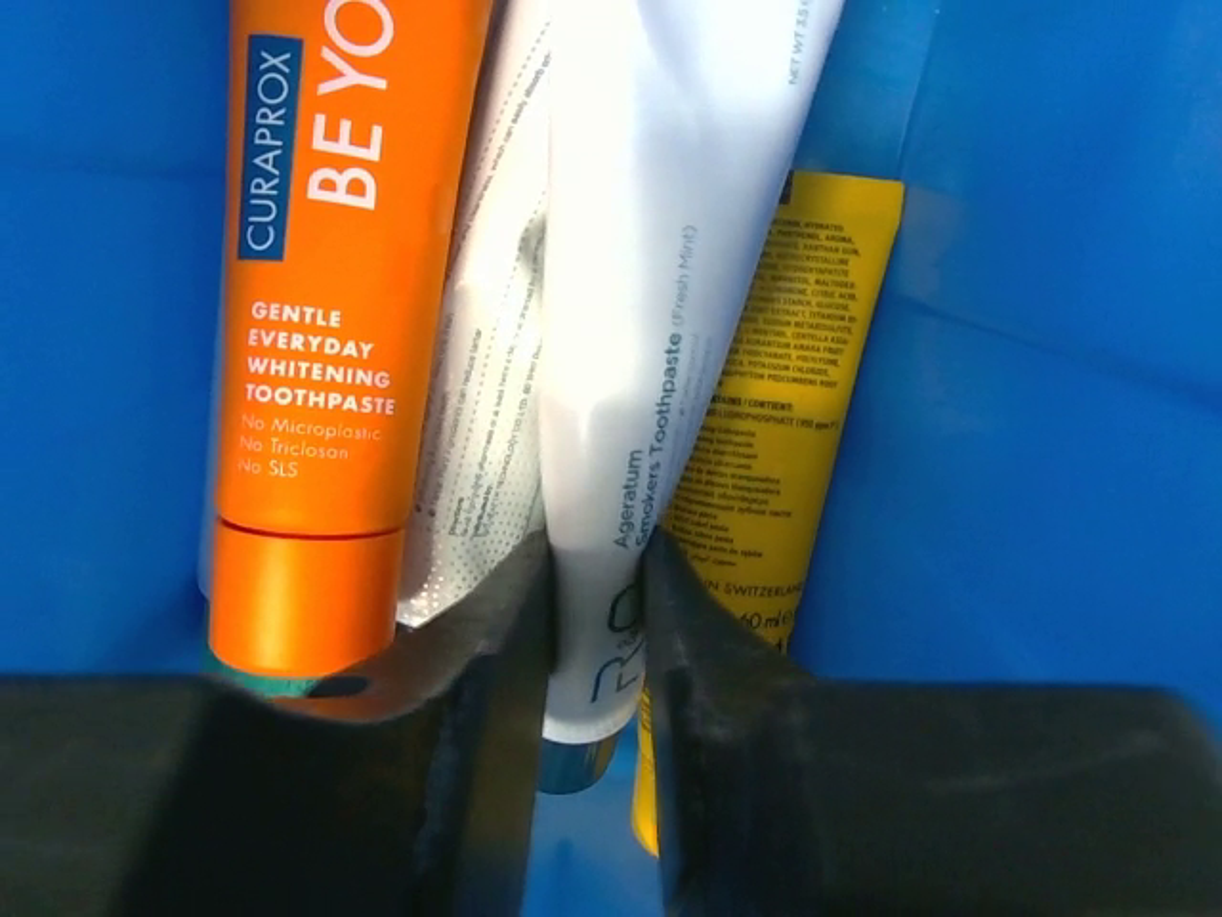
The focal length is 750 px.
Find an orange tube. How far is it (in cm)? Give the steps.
Position in the image: (350, 90)
Opposite edges: (224, 332), (432, 339)
Apparent span = √((432 - 224)² + (339 - 332)²) = 208 px
True span ≈ 2.9 cm
Depth = focal length · true span / apparent span = 750 · 2.9 / 208 = 10.5 cm
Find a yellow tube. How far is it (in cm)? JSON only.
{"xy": [753, 488], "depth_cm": 14.4}
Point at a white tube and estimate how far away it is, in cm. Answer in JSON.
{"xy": [680, 96], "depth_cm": 9.9}
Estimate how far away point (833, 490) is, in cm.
15.7
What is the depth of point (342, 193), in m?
0.105
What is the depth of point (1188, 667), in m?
0.067
